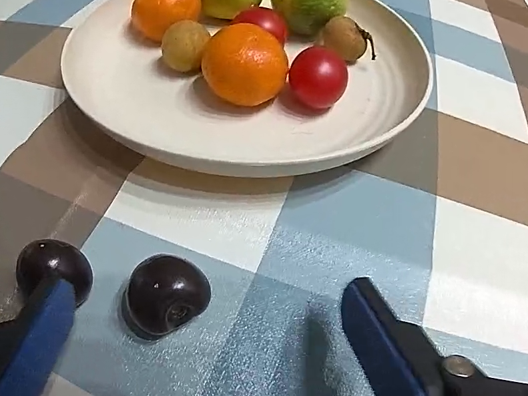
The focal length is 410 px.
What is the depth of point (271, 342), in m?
0.129
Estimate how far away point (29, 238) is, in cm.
15.9
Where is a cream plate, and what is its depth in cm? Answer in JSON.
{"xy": [166, 115], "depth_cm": 19.9}
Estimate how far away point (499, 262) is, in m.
0.141
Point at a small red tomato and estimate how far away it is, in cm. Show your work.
Position in the image: (318, 75)
Opposite edges: (297, 56), (339, 98)
Apparent size = sqrt((339 - 297)**2 + (98 - 56)**2) = 59 px
Real size ~ 2.8 cm
Depth = focal length * real size / apparent size = 410 * 2.8 / 59 = 19.5 cm
